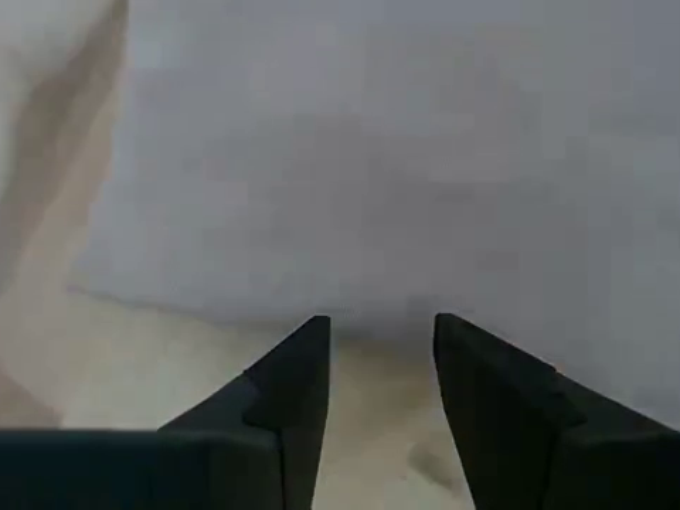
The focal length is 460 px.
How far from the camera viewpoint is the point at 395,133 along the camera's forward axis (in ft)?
0.395

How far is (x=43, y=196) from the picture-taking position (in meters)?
0.130

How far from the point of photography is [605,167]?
0.117 meters

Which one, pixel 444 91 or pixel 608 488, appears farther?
pixel 444 91

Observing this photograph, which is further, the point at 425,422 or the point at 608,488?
the point at 425,422

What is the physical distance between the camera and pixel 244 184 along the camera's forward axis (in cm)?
12.5

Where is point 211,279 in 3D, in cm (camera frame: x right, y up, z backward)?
(-3.6, -0.7, -12.8)

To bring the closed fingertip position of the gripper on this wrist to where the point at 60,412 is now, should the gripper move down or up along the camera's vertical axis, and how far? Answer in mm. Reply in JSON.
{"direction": "down", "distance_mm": 27}

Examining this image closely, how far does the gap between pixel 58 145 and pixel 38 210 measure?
19 millimetres

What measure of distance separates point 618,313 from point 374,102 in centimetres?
8.5

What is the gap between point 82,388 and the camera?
133mm

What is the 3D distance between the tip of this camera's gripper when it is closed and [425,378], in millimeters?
24

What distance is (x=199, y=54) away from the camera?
12.3cm

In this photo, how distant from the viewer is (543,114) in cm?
11.7

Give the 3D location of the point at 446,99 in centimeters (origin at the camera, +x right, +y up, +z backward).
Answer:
(2.8, 4.0, -11.9)

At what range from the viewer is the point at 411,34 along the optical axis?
118 mm

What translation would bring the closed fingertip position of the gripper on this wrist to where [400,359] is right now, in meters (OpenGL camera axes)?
(0.006, -0.008, -0.016)

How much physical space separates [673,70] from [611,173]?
2.9 centimetres

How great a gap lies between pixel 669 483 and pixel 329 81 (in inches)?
4.30

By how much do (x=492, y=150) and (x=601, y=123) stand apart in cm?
2.8

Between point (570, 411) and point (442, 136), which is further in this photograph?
point (442, 136)

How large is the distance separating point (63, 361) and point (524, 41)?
0.155 metres

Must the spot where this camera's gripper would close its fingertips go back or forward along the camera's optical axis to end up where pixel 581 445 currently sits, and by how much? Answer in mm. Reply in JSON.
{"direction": "back", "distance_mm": 56}

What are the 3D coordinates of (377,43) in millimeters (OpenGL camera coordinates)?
(10, 55, -119)

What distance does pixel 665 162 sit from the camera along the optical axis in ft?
0.380
